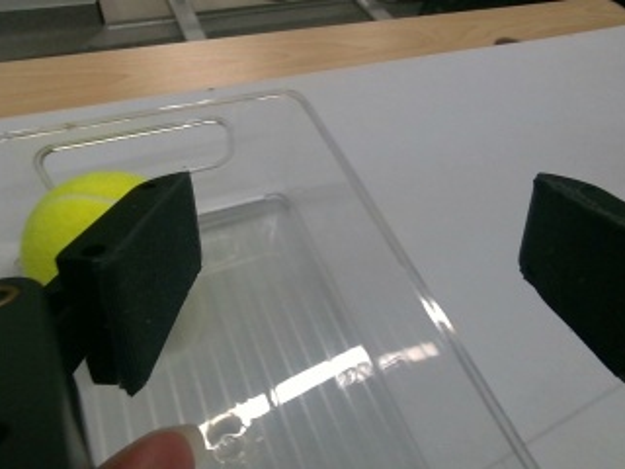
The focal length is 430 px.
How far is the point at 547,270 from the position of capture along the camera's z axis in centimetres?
9.2

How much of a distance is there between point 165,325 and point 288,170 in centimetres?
18.6

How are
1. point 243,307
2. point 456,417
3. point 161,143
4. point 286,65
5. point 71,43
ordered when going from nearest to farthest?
1. point 456,417
2. point 243,307
3. point 161,143
4. point 286,65
5. point 71,43

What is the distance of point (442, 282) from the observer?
240 millimetres

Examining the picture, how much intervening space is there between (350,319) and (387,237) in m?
0.072

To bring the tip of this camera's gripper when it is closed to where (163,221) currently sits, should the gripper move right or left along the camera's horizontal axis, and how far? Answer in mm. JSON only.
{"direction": "left", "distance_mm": 40}

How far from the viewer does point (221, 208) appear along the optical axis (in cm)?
25.4

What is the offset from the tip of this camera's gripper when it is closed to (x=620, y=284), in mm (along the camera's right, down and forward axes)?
(45, 14, -34)

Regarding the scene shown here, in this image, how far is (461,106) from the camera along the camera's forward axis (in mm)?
347

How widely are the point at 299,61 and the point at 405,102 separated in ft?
0.393

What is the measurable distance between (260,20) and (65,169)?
1758 mm

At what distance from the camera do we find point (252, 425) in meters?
0.184

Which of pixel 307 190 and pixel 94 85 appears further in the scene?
pixel 94 85

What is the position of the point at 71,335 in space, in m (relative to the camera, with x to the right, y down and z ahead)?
(-0.039, 0.017, 0.071)

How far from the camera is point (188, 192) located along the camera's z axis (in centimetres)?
9.9

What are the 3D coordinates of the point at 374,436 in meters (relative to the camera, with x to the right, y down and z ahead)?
(0.027, 0.089, 0.185)

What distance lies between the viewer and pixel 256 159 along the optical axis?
244mm

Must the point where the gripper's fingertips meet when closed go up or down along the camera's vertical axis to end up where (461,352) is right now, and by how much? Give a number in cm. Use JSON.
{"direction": "down", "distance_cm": 4.4}

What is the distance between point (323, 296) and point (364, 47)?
0.306 m

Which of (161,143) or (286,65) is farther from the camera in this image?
(286,65)

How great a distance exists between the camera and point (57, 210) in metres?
0.162

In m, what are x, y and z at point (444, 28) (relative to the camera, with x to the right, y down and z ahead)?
(0.151, -0.235, 0.475)

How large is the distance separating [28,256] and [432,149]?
25.4cm

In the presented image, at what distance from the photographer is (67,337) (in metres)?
0.071

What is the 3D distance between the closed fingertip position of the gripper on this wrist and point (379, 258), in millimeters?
76

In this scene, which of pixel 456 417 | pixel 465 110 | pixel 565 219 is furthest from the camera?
pixel 465 110
